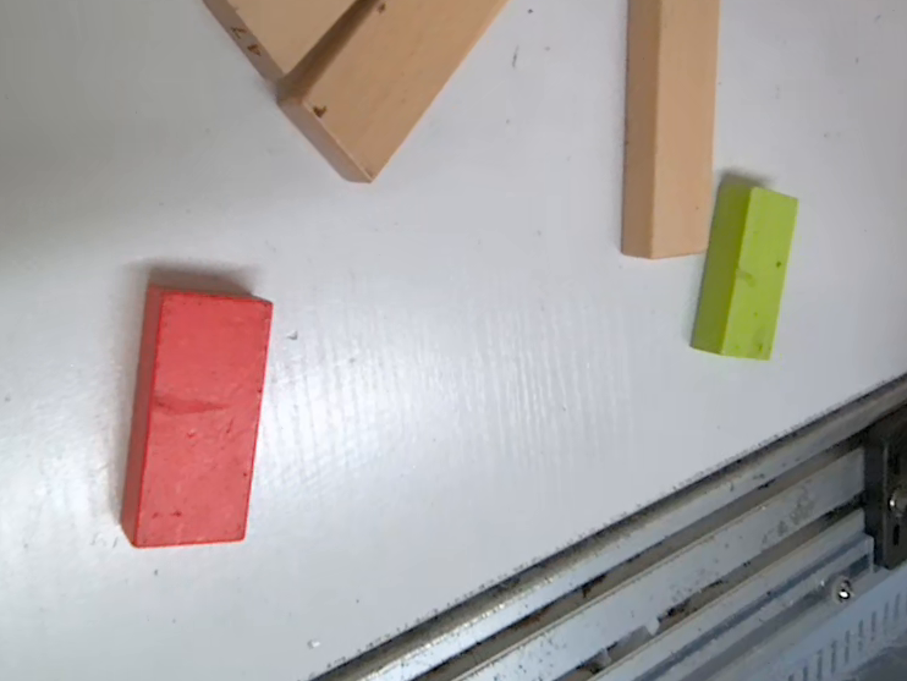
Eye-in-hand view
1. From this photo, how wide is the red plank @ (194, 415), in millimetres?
31 millimetres.
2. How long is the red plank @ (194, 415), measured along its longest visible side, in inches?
2.4 inches.
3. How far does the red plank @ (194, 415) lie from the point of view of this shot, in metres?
0.202 metres.
